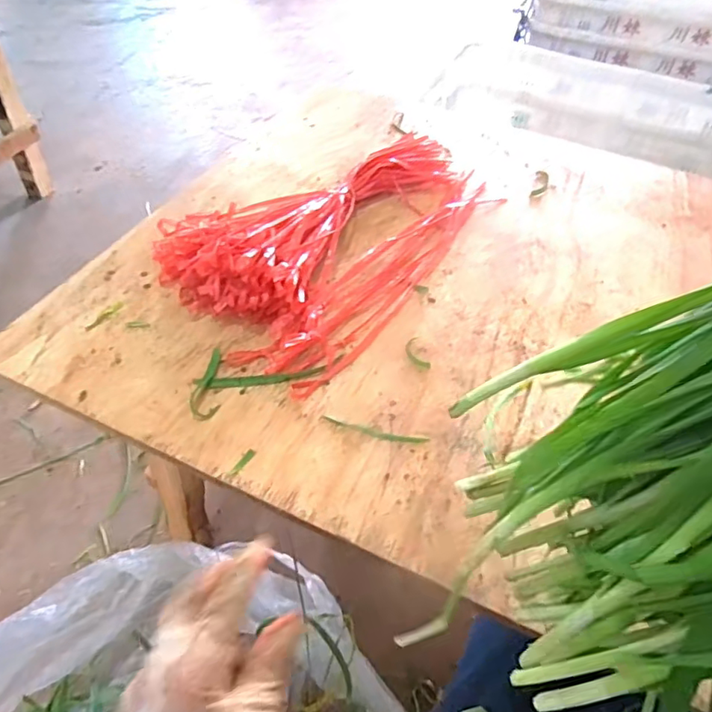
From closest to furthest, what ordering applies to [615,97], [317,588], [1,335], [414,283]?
[1,335]
[414,283]
[317,588]
[615,97]

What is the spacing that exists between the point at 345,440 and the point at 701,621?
9.78 inches

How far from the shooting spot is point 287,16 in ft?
7.97

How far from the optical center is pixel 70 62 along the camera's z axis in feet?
6.44

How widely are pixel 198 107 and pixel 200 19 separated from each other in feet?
2.56

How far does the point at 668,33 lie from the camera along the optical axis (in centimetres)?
141.8

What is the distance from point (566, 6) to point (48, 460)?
62.85 inches

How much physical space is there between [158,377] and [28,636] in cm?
37.7

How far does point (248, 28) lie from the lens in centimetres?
240.9

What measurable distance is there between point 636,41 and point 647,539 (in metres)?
1.67

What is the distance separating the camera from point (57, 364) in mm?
424

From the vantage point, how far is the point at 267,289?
446 mm

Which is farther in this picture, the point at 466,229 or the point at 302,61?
the point at 302,61

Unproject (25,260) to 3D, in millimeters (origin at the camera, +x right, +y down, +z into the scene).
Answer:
(-766, -222, 1268)

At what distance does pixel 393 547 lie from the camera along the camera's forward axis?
35.1 cm

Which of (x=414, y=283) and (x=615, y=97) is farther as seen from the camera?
(x=615, y=97)

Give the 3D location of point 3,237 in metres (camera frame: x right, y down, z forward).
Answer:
(-0.853, -0.288, 1.322)

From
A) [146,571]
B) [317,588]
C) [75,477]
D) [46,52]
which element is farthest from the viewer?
[46,52]

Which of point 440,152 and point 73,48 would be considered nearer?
point 440,152

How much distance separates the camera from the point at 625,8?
1.41 metres

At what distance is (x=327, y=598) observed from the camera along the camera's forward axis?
2.228ft

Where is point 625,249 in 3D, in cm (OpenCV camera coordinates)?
(27.9, -11.0, 56.9)

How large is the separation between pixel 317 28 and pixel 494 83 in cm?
147.9
